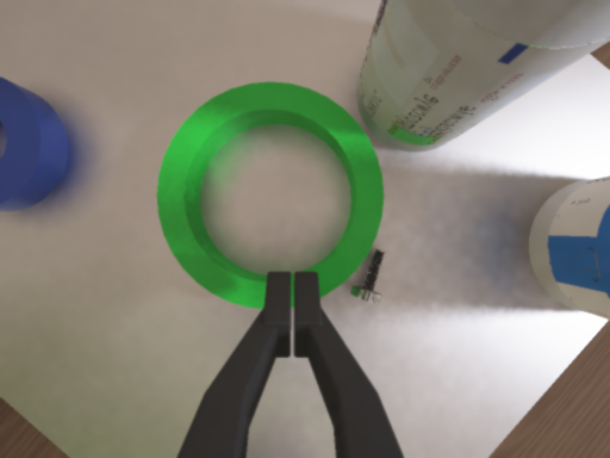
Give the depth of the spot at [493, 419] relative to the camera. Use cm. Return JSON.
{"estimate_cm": 18.6}
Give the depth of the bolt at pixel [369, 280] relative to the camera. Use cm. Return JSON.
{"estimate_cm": 17.8}
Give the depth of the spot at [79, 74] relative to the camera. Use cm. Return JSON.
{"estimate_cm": 19.1}
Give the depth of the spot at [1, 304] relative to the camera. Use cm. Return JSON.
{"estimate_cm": 19.2}
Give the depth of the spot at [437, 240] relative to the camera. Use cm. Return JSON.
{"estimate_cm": 18.7}
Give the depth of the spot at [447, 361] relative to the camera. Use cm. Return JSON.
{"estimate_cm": 18.7}
